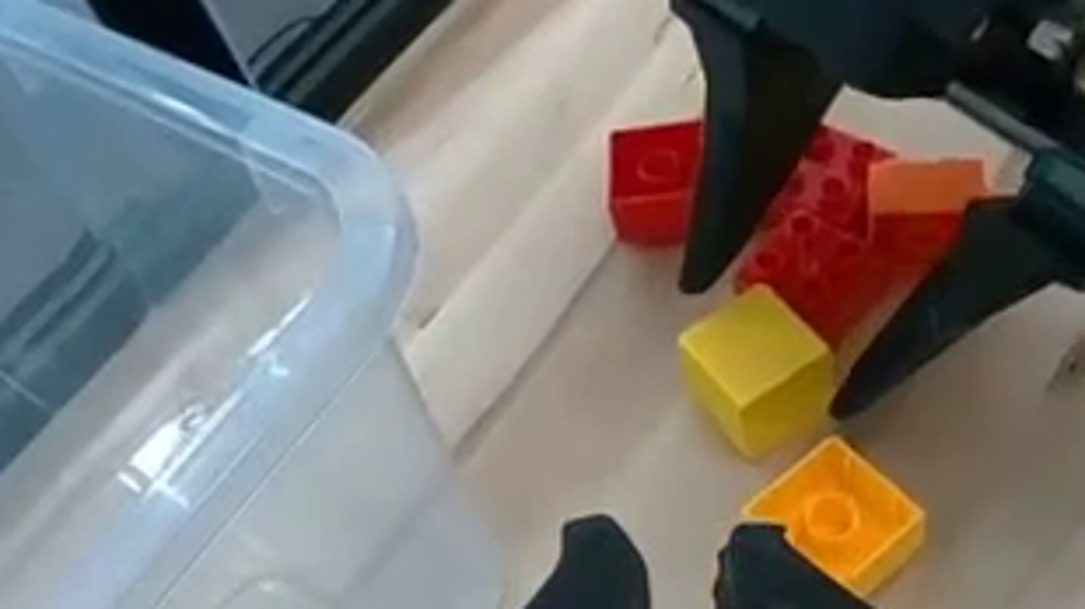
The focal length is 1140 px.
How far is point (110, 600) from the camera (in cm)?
16.1
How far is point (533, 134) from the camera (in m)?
0.408
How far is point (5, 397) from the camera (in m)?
0.351
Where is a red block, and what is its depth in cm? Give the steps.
Position in the image: (652, 152)
Edge pixels: (656, 127), (656, 243)
Span in pixels = 243 - 127 = 116 px
Real span ≈ 3.8 cm
Depth = focal length · real span / span in pixels = 1140 · 3.8 / 116 = 37.3 cm
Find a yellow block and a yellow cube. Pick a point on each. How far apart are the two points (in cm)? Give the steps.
Yellow block: pixel (855, 519), depth ≈ 28.2 cm
Yellow cube: pixel (754, 351), depth ≈ 30.5 cm
Difference in the image plane ≈ 4.7 cm
Depth difference = 30.5 - 28.2 = 2.3 cm
Total distance = √(difference in the image plane² + depth difference²) = √(4.7² + 2.3²) = 5.2 cm
